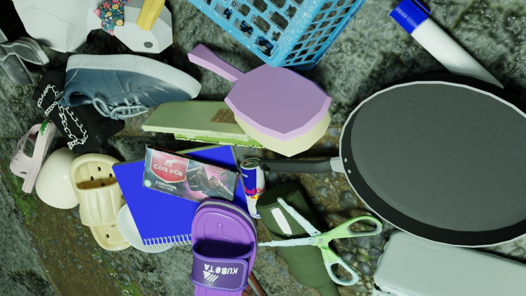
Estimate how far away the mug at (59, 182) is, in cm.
99.3
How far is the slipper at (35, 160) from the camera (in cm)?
103.0
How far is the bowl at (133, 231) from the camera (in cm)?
91.6
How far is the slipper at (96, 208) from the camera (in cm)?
96.0
